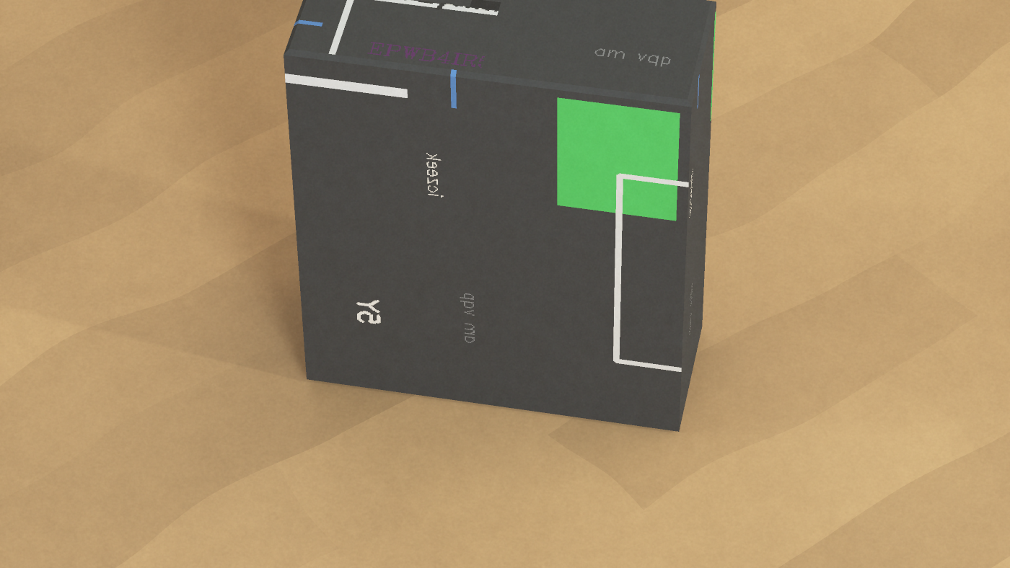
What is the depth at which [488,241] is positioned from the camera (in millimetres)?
618

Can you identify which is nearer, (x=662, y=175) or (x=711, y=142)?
(x=662, y=175)

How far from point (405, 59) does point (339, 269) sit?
0.052m

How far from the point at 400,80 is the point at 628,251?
51 millimetres

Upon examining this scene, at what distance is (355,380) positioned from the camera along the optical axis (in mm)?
651

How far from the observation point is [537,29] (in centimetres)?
59.9

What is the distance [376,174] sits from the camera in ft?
2.008

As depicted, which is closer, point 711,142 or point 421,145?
point 421,145

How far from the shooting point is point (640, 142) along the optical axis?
23.41 inches

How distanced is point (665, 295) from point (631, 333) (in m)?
0.012

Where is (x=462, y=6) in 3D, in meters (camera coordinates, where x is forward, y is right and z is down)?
(0.603, -0.007, -0.046)

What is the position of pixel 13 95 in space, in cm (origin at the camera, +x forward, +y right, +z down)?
(70.7, -9.6, -3.7)

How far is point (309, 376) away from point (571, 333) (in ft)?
0.172

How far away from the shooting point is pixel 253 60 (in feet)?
2.341

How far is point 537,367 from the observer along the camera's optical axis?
2.095 feet

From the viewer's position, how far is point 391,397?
65.1 cm

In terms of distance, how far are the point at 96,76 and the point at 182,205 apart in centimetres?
4.1

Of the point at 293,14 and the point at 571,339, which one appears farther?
the point at 293,14

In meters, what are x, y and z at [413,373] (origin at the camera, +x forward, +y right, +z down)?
(0.646, -0.016, 0.016)

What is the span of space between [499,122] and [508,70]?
1.0cm

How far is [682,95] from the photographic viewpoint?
1.927 ft
